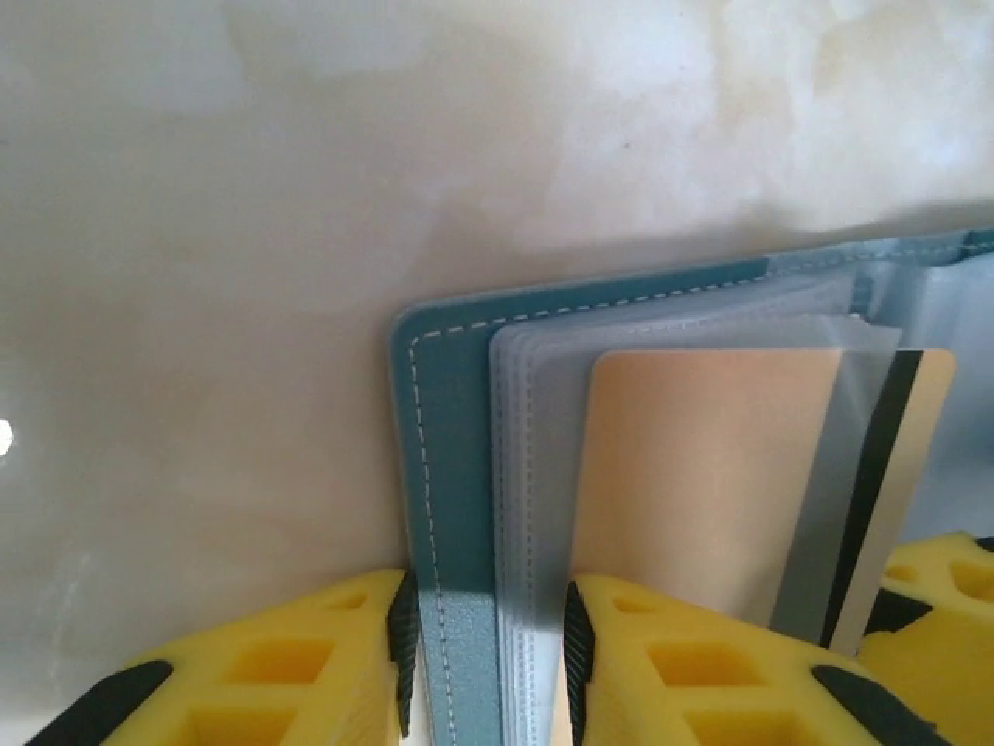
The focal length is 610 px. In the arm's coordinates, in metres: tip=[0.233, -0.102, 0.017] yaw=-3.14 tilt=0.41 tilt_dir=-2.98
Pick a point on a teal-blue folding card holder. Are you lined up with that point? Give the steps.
Teal-blue folding card holder: pixel (444, 467)
Going straight down, the gripper lands at: (491, 601)
Error right in the image ~ -0.007 m
Error up in the image ~ 0.025 m
Image right, in the arm's axes = (cos(yaw), sin(yaw)) = (cos(-3.14), sin(-3.14)) = (-1.000, -0.002)
Image up, in the arm's axes = (-sin(yaw), cos(yaw)) = (0.002, -1.000)
Move = error right * image right + error up * image up = -0.007 * (-1.000, -0.002) + 0.025 * (0.002, -1.000) = (0.007, -0.025) m
Goal = tip + move = (0.233, -0.102) + (0.007, -0.025) = (0.240, -0.127) m
Distance to move = sqrt(0.007**2 + (-0.025)**2) = 0.026 m
Lined up (within 0.02 m)? 0.026 >= 0.02, so no
